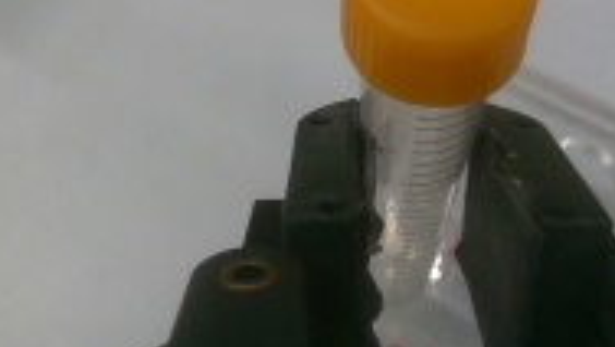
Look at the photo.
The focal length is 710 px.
What's the depth of the orange-capped tube at (433, 70) in this frame? Measure in centimeters. Format: JSON
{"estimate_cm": 5.9}
How far from the camera would you say point (8, 37) is? Measure in centimeters. Format: JSON
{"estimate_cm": 24.5}
Along the viewing direction, how far away is point (502, 217)? Measure in centimeters. Format: JSON
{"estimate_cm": 8.3}
How far into the scene is point (518, 188), counting from the camera? Measure in centimeters. Format: JSON
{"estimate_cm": 8.0}
